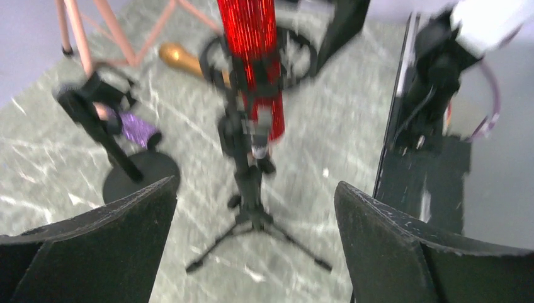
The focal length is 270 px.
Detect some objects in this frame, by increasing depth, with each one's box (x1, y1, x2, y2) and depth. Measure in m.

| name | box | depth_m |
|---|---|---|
| black tripod stand | [186, 51, 332, 273] | 0.180 |
| black stand with round base | [103, 151, 180, 205] | 0.415 |
| purple cylinder | [106, 108, 162, 150] | 0.437 |
| wooden handle | [159, 42, 230, 86] | 0.532 |

